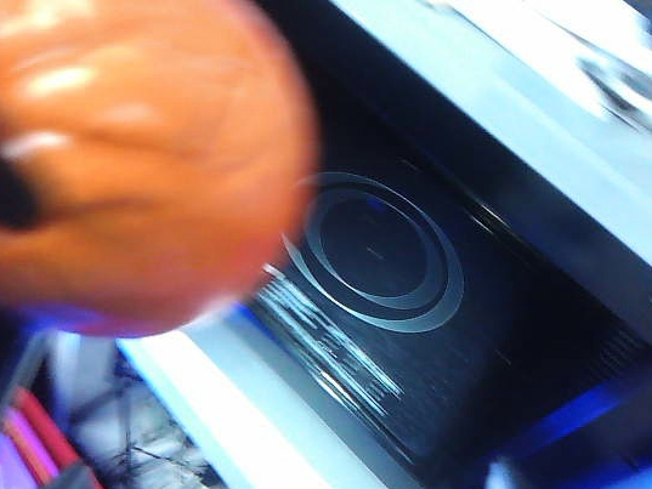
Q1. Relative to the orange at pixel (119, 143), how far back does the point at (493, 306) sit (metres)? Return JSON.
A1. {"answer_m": 0.388}

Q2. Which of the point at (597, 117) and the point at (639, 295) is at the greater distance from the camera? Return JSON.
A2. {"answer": "point at (597, 117)"}

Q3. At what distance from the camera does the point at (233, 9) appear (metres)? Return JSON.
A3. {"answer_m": 0.098}

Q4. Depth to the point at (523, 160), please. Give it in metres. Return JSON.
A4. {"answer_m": 0.211}

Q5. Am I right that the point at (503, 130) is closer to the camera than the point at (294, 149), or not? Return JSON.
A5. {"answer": false}

